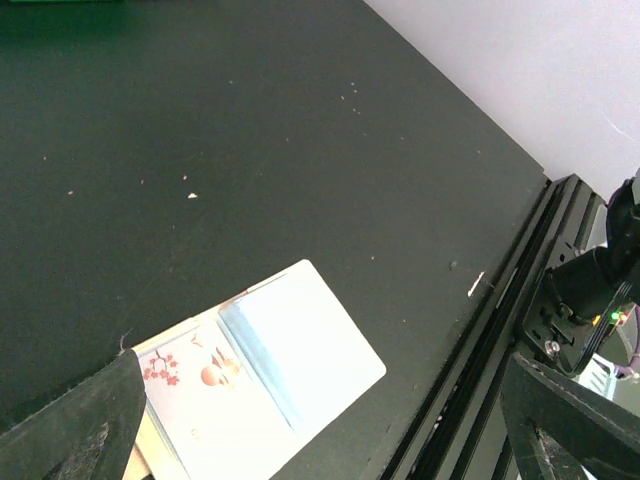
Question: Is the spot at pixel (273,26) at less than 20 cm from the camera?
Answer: No.

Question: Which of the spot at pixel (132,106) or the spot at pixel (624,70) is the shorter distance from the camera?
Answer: spot at pixel (132,106)

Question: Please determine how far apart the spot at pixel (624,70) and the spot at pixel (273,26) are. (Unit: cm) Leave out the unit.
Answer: 49.6

